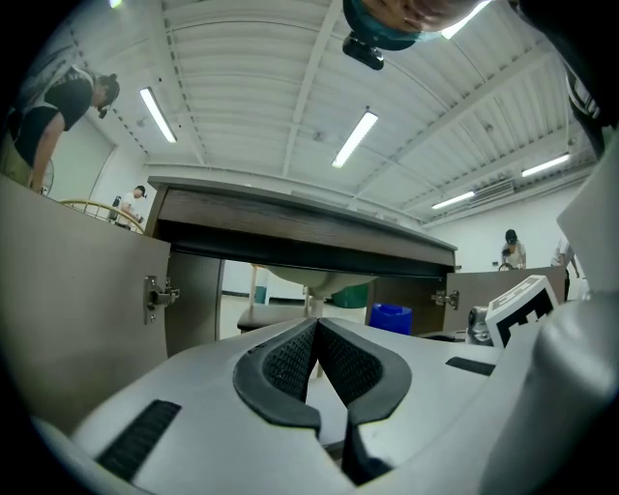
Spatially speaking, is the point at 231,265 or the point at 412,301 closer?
the point at 412,301

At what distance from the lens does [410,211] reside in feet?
12.546

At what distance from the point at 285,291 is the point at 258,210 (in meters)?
2.358

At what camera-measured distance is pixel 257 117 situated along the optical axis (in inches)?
68.15

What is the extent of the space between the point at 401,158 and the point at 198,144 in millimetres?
3725

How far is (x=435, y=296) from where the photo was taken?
40.1 centimetres

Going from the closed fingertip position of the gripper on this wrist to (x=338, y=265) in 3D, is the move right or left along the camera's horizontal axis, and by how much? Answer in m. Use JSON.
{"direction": "right", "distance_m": 0.035}

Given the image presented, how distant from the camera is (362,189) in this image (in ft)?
10.423

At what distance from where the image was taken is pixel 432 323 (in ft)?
1.294

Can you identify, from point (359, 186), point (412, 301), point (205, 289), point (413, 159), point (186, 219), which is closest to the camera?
point (186, 219)

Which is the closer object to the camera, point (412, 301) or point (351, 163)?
point (412, 301)

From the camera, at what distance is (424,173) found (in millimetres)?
2418

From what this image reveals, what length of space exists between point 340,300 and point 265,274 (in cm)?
152.6

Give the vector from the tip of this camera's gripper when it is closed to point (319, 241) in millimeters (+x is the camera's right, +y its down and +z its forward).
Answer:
(4, -60, 96)

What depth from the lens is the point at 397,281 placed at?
0.600 meters

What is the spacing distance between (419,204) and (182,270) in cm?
445.4

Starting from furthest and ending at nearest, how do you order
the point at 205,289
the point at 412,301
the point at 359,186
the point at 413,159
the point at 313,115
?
the point at 359,186 → the point at 413,159 → the point at 313,115 → the point at 412,301 → the point at 205,289

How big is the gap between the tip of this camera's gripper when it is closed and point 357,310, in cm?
271.8

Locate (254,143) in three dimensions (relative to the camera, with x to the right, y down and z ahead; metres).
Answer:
(-1.040, -1.888, 2.269)

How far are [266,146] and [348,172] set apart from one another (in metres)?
1.746

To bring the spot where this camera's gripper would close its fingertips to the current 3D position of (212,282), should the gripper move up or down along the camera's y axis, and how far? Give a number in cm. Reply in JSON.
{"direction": "down", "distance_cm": 6.6}

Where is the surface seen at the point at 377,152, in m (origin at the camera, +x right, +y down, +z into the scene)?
(1.180, -1.676, 2.217)

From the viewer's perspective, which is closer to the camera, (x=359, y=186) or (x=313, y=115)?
(x=313, y=115)

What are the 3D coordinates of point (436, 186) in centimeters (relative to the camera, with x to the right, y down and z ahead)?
(293.2, -140.6, 266.5)

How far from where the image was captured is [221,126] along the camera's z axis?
1812 mm

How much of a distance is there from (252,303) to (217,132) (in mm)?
2946

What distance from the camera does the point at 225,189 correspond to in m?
0.167
